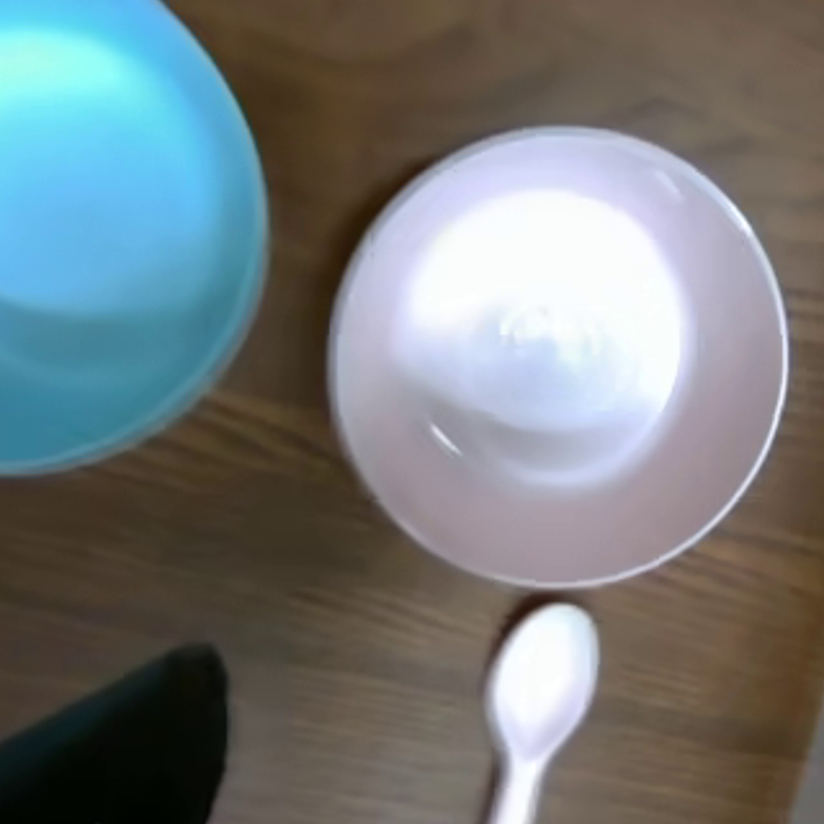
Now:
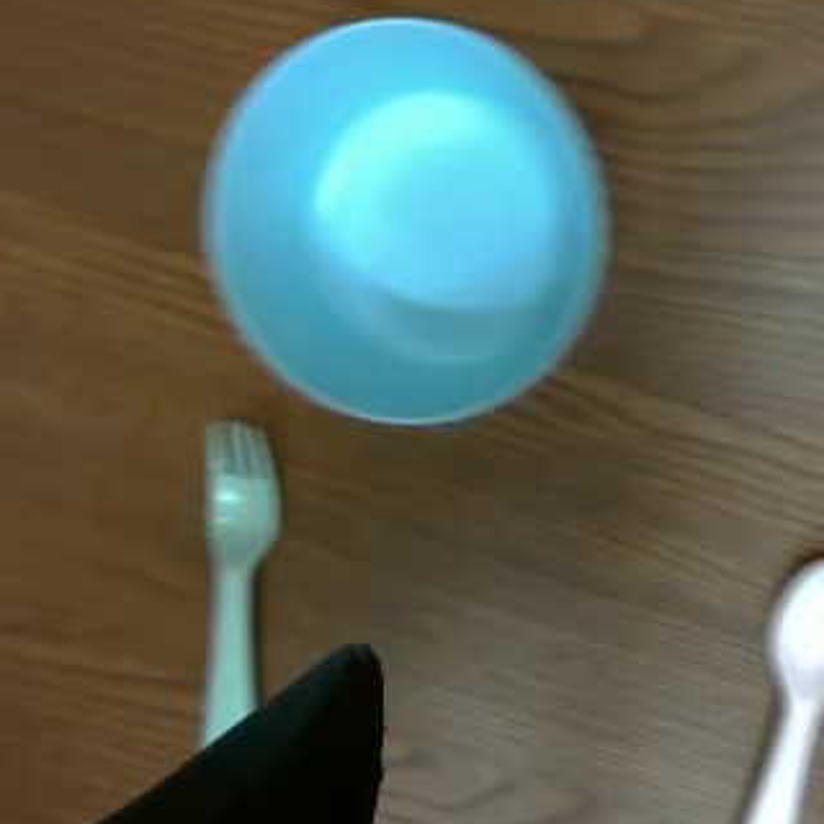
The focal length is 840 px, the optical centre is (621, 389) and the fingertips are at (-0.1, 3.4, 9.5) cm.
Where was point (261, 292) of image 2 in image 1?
out of view
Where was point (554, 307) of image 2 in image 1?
[213, 316]
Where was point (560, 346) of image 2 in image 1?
[221, 360]
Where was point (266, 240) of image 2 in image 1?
out of view
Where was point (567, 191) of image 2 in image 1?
[230, 172]
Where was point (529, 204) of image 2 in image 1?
[178, 185]
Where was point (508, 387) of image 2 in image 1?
[149, 416]
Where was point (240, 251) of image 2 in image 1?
out of view
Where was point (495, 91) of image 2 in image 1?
[129, 33]
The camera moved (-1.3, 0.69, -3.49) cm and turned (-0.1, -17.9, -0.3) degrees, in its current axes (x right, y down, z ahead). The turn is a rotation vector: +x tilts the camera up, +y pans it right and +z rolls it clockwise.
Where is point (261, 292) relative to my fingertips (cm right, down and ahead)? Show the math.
In image 1: out of view, so can't triangulate
Estimated depth ≈ 27.2 cm
Right of the camera = (x - centre x) × depth / focal length = (261 - 621) × 27.2 / 840 = -11.7 cm
Down from the camera = (y - centre y) × depth / focal length = (292 - 389) × 27.2 / 840 = -3.1 cm
From the fingertips = (right, down, depth) - fingertips = (-11.7, -3.1, 27.2) - (-0.1, 3.4, 9.5) = (-11.6, -6.5, 17.7) cm
Would closing now pinch that exact spot? no
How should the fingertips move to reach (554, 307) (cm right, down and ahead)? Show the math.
In image 1: (213, 316)
Lens distortion: small
Without the rotation = (213, 316) rotated by (0.1, 17.9, 0.3) degrees = (503, 320)
Shift in x = 503 - 554 = -51 px
Pixels from centre = 503 - 621 = -118 px
Depth = (focal length × move right - pixels from centre × move ahead) / shift = (840 × (-1.3) - (-118) × (-3.49)) / (-51) = (-1092 - 411.82) / (-51) = -1503.82 / (-51) = 29.5 cm
Right of the camera = (x - centre x) × depth / focal length = (554 - 621) × 29.5 / 840 = -2.4 cm
Down from the camera = (y - centre y) × depth / focal length = (307 - 389) × 29.5 / 840 = -2.9 cm
From the fingertips = (right, down, depth) - fingertips = (-2.4, -2.9, 29.5) - (-0.1, 3.4, 9.5) = (-2.3, -6.3, 20.0) cm
Would closing now pinch that exact spot? no
